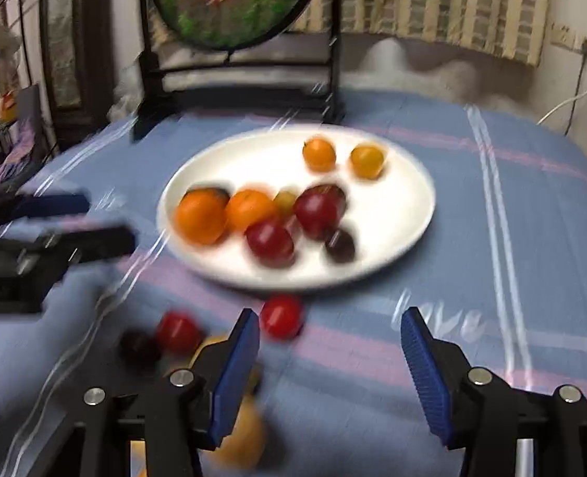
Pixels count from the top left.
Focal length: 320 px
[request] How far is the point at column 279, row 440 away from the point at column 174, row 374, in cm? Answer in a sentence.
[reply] The direct distance between the point at column 279, row 440 and the point at column 174, row 374 works out to 11.1 cm.
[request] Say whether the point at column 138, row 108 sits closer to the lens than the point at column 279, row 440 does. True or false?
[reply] false
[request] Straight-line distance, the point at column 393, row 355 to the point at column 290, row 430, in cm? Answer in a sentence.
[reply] A straight line from the point at column 393, row 355 to the point at column 290, row 430 would be 8.0 cm long.
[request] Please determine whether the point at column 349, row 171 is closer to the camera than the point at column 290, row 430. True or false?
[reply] false
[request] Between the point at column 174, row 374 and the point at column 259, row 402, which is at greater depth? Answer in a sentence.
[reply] Comparing how far the point at column 174, row 374 and the point at column 259, row 402 are from the camera, the farther is the point at column 259, row 402.
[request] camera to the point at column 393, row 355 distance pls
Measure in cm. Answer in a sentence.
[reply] The picture puts the point at column 393, row 355 at a depth of 18.8 cm.
